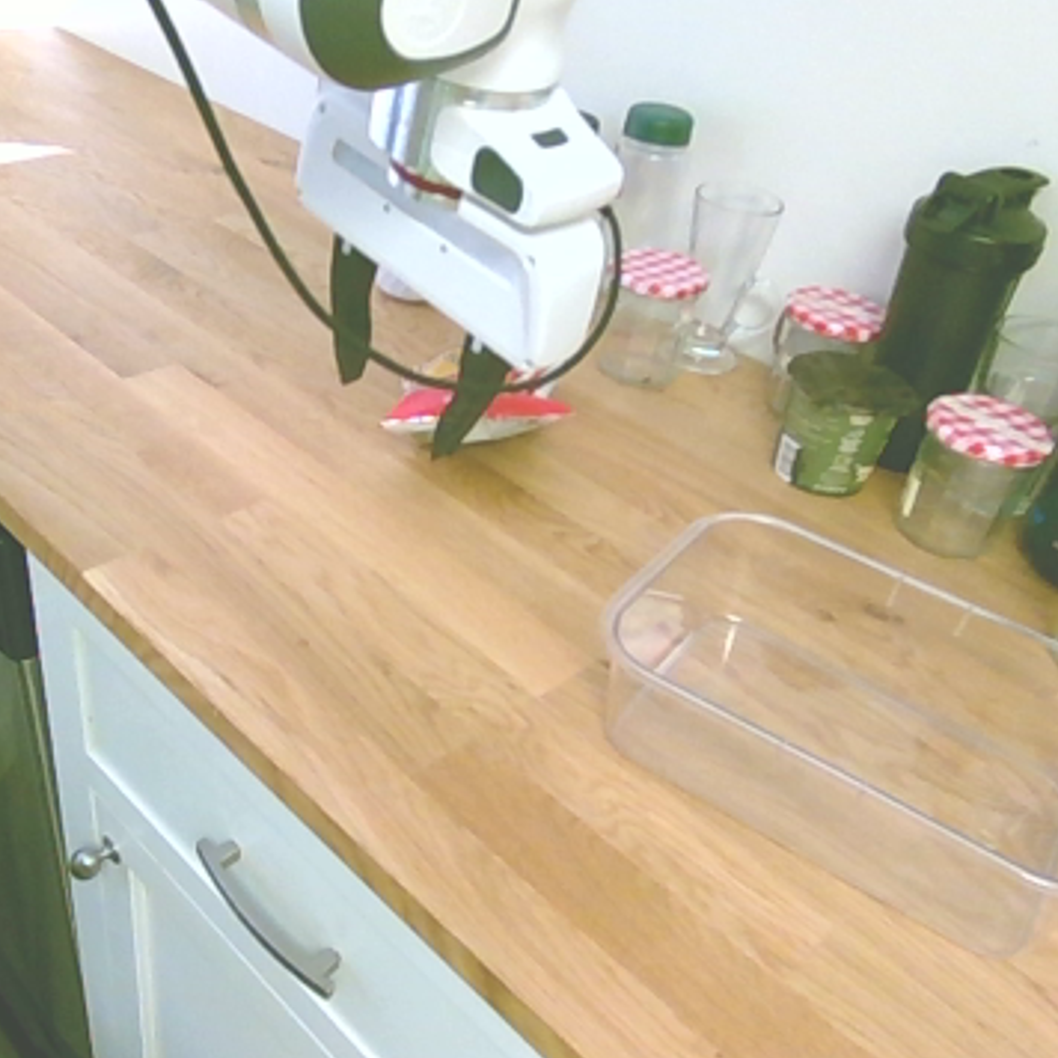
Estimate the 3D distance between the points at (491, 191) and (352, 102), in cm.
12.0
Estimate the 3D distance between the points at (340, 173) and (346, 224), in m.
0.027
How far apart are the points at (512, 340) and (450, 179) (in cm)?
8.4
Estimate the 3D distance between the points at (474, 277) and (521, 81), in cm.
9.7
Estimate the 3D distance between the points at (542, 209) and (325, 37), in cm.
12.9
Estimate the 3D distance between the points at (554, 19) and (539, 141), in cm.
5.1
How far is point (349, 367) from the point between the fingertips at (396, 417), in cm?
4.3
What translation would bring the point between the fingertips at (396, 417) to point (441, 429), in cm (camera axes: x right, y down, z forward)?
2.6, 1.3, -4.3
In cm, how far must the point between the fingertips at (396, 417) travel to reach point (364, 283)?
8.3
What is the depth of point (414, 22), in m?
0.444
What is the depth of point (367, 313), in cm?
68.7
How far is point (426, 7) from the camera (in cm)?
44.3
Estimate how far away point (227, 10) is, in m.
0.485
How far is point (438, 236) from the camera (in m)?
0.593
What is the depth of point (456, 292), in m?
0.599
